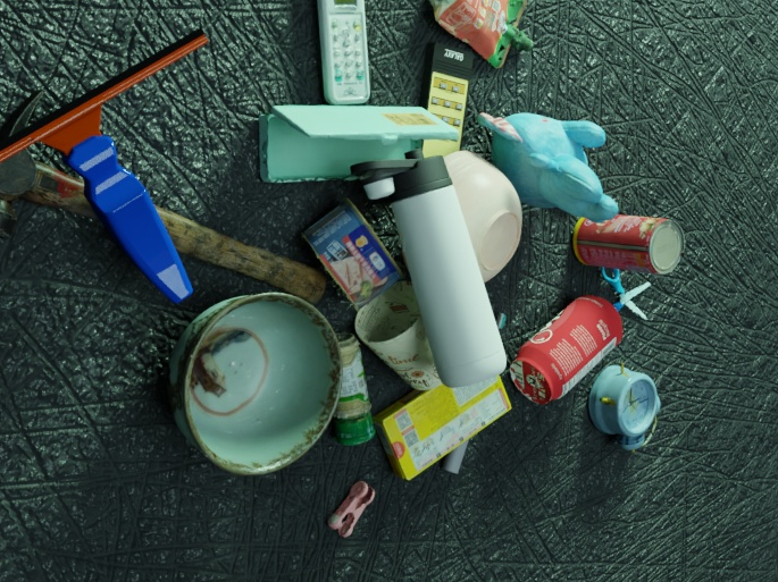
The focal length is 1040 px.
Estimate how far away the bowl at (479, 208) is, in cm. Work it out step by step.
Edges: (459, 150), (500, 271)
Real size across the line of sight ≈ 13.5 cm
Size in pixels = sqrt((500 - 459)^2 + (271 - 150)^2) = 128 px
Distance = focal length * real size / size in pixels = 1040 * 13.5 / 128 = 109.7 cm
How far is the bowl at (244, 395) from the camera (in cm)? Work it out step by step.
Edges: (257, 293), (257, 475)
Real size across the line of sight ≈ 16.2 cm
Size in pixels = 475 - 293 = 182 px
Distance = focal length * real size / size in pixels = 1040 * 16.2 / 182 = 92.6 cm
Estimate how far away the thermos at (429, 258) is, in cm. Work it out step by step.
Edges: (394, 160), (489, 383)
Real size across the line of sight ≈ 23.2 cm
Size in pixels = sqrt((489 - 394)^2 + (383 - 160)^2) = 242 px
Distance = focal length * real size / size in pixels = 1040 * 23.2 / 242 = 99.7 cm
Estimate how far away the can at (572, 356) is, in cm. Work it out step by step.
Edges: (519, 391), (613, 305)
Real size across the line of sight ≈ 15.2 cm
Size in pixels = sqrt((613 - 519)^2 + (391 - 305)^2) = 127 px
Distance = focal length * real size / size in pixels = 1040 * 15.2 / 127 = 124.5 cm
